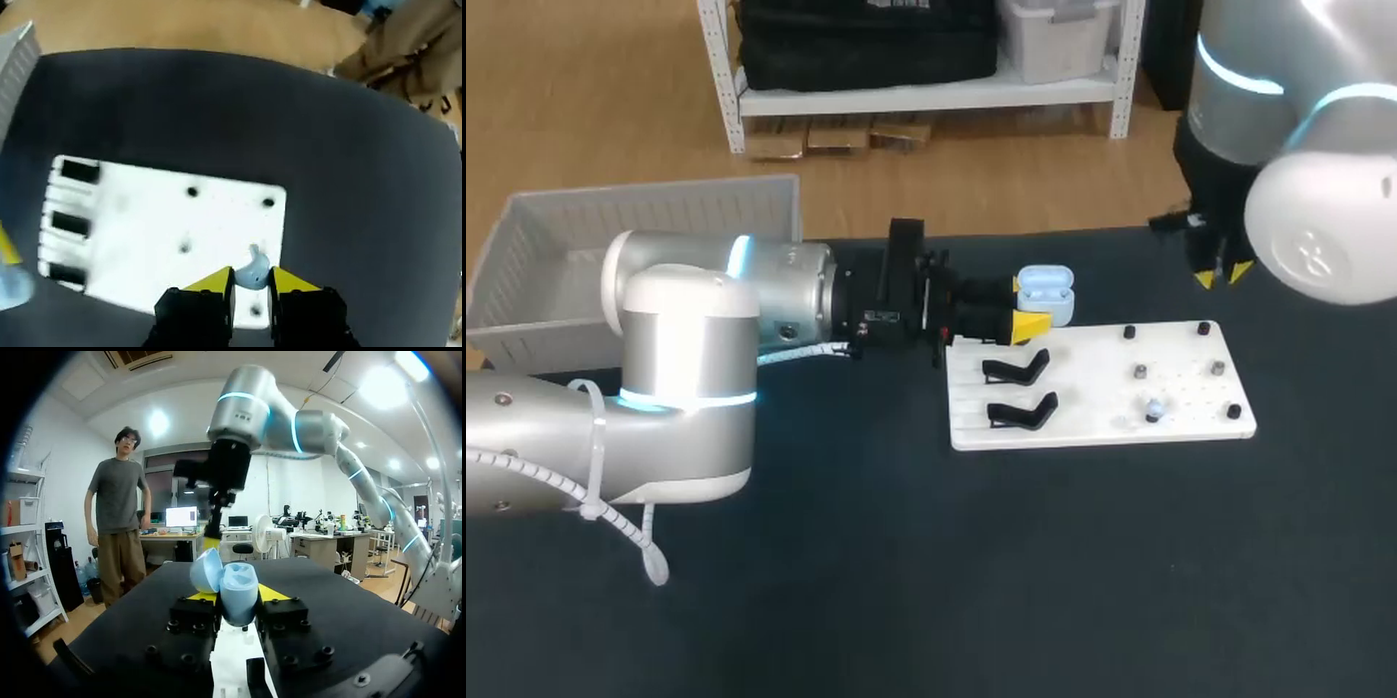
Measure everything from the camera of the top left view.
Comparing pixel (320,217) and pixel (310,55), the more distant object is pixel (310,55).
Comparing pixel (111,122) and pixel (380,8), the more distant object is pixel (380,8).
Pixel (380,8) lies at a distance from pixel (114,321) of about 207.7 centimeters.
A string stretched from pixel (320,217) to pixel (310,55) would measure 131.1 centimeters.
